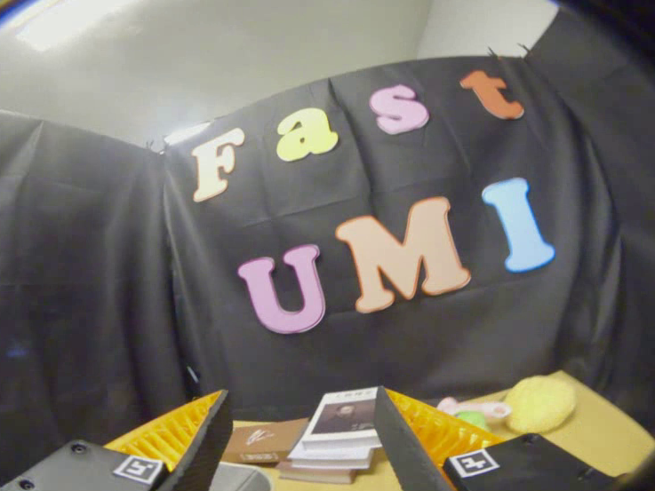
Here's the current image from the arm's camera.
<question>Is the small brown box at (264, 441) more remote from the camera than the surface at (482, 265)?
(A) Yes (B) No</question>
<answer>B</answer>
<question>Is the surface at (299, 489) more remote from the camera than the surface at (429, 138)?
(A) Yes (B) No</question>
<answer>B</answer>
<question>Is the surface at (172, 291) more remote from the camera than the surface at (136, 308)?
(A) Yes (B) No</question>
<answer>A</answer>
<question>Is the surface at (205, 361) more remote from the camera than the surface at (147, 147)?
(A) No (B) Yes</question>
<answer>A</answer>
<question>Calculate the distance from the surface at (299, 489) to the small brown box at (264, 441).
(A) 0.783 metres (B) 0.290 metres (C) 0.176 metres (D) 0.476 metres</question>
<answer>C</answer>
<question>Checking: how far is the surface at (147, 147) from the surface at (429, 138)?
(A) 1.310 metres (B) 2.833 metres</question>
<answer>A</answer>
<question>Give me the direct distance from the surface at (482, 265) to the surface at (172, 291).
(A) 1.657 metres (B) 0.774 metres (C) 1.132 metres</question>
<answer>C</answer>
